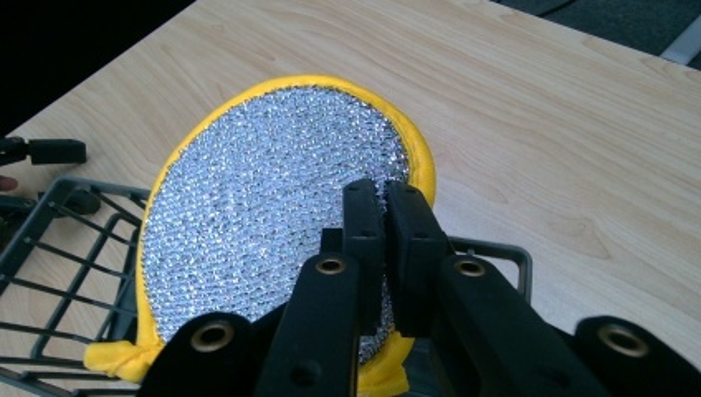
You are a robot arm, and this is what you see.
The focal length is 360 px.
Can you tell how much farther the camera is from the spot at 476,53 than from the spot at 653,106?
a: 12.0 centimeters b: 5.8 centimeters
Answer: b
